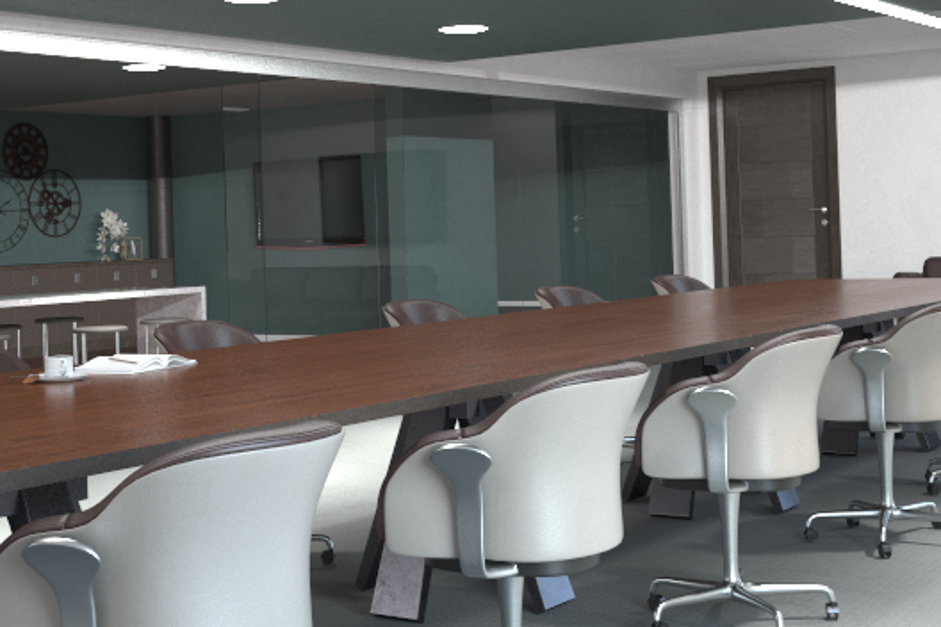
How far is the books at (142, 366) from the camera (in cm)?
400.5
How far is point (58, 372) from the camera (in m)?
3.708
